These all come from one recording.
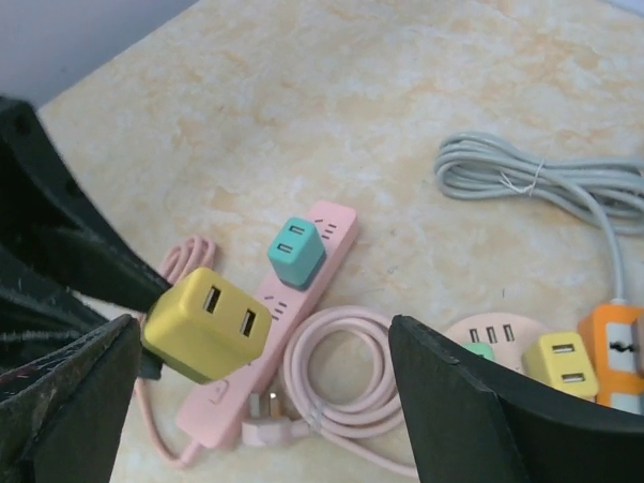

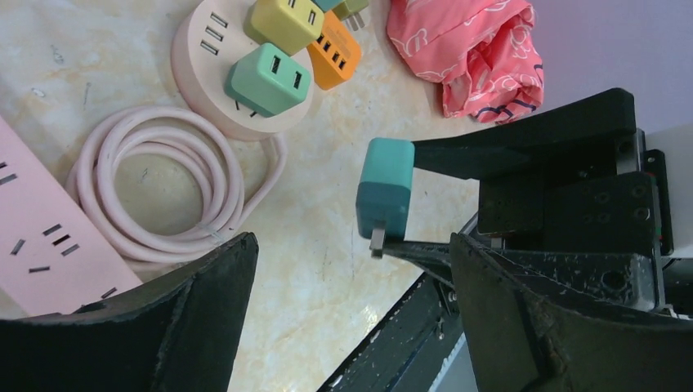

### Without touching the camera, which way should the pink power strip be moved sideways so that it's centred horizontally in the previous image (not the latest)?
Right.

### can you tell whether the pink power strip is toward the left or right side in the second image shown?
Left.

